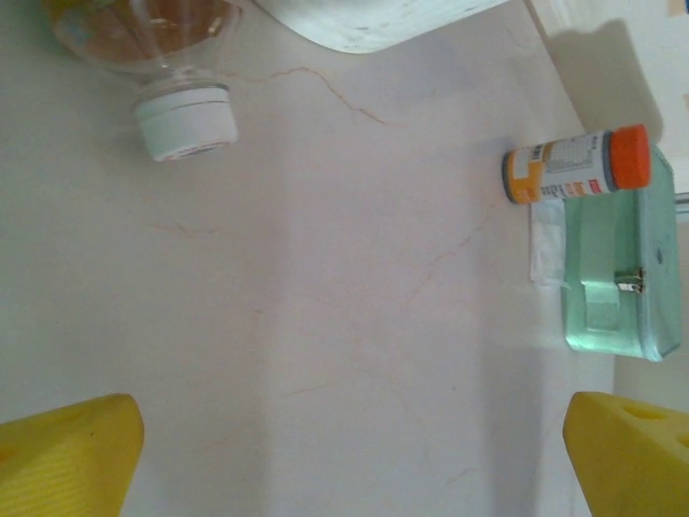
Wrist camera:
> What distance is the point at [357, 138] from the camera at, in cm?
24.9 cm
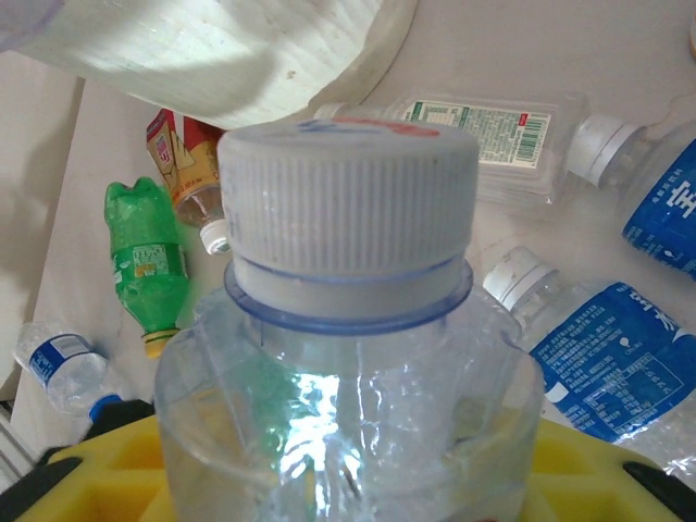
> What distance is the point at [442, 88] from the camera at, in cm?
28.7 cm
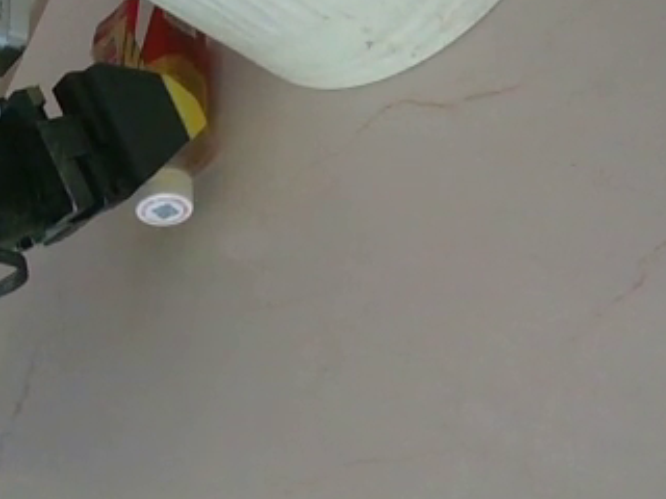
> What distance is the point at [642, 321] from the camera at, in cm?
28.1 cm
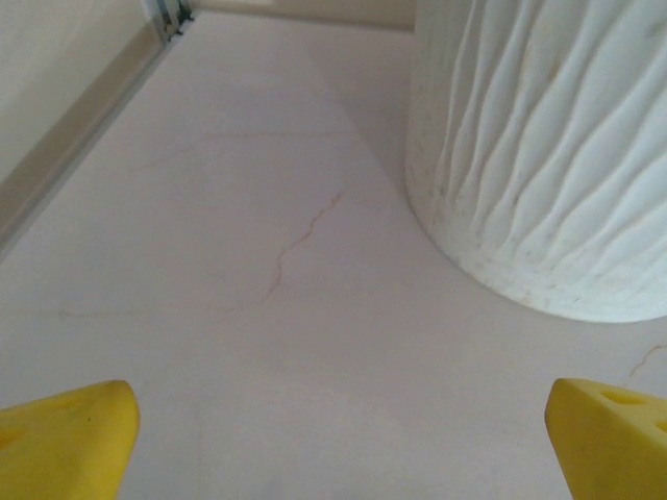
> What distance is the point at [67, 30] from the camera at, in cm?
35.1 cm
